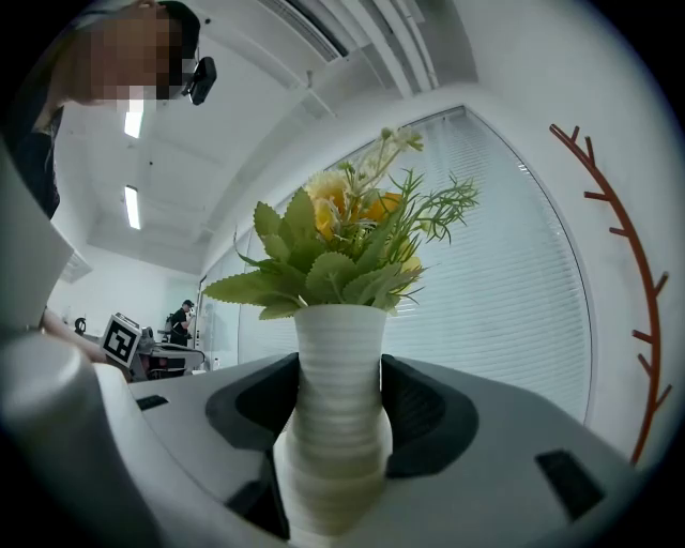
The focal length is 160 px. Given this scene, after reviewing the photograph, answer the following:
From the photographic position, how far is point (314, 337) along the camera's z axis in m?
0.090

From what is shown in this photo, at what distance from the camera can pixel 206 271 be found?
260.0cm

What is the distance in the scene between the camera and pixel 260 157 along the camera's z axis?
5.356 ft

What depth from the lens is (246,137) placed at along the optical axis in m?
1.362

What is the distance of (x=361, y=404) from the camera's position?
83mm

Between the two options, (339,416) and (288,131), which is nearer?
(339,416)

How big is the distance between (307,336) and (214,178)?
2.767 metres

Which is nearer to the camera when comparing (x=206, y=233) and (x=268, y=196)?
(x=268, y=196)

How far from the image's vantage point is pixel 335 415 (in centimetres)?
7.9

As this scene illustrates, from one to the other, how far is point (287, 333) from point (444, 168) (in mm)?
1121

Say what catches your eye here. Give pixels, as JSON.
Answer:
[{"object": "white vase", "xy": [339, 448]}]

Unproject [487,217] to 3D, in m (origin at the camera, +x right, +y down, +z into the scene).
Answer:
(0.492, -0.193, 0.422)

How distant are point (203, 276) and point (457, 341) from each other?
12.811 ft

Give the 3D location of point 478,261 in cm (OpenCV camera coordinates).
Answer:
(43.5, -4.1, 42.4)

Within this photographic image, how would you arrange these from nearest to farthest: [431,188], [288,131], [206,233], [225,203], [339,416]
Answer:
[339,416] < [431,188] < [288,131] < [225,203] < [206,233]

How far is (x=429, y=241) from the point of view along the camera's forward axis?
1.759 ft

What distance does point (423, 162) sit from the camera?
60.8cm

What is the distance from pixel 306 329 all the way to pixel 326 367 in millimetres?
26
